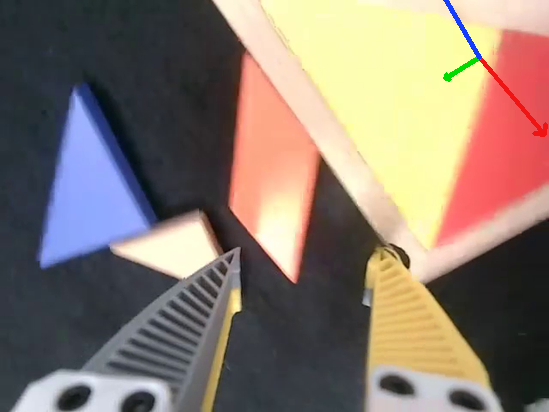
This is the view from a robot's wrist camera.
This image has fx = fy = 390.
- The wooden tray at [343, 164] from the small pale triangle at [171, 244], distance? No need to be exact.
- 6cm
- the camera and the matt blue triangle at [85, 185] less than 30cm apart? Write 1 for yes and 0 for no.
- 1
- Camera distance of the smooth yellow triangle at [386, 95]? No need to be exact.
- 12cm
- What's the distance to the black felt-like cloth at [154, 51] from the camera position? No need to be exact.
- 12cm
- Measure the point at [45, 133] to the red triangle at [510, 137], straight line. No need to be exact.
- 15cm
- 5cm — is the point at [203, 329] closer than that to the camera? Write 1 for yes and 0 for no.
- 0
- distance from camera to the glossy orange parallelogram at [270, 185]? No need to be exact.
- 13cm
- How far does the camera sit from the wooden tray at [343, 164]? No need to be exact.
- 13cm
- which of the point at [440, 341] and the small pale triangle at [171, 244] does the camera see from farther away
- the small pale triangle at [171, 244]
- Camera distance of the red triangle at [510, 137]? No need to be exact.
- 12cm
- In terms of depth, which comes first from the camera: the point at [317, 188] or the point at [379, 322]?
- the point at [379, 322]
